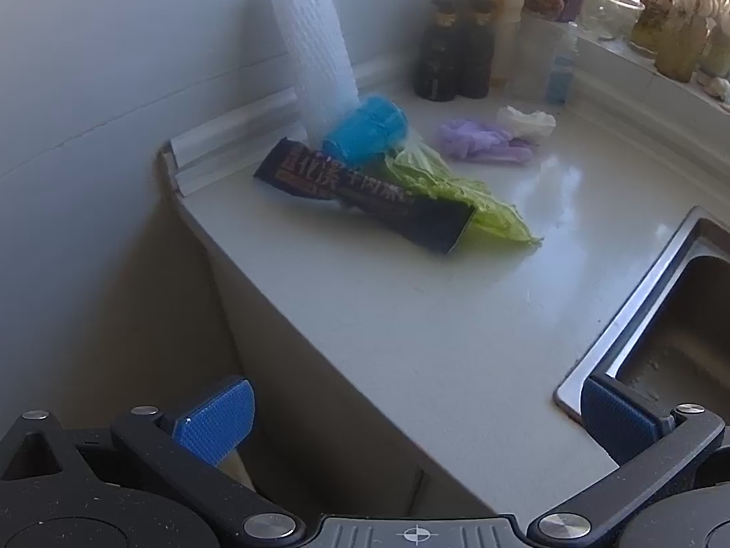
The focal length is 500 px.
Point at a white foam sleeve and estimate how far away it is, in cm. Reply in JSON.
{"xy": [310, 43], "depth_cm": 50.2}
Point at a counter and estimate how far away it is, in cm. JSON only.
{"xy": [450, 331], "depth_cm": 43.6}
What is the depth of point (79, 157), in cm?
41.9
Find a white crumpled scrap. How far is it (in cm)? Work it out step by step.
Pixel: (525, 122)
Edge pixels: (497, 115), (552, 132)
Apparent size = sqrt((552 - 497)^2 + (132 - 115)^2) = 58 px
Actual size ≈ 7.7 cm
Depth = focal length * actual size / apparent size = 500 * 7.7 / 58 = 66.4 cm
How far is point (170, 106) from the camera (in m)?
0.474
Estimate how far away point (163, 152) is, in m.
0.498
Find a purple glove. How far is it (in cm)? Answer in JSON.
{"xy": [481, 142], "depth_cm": 60.5}
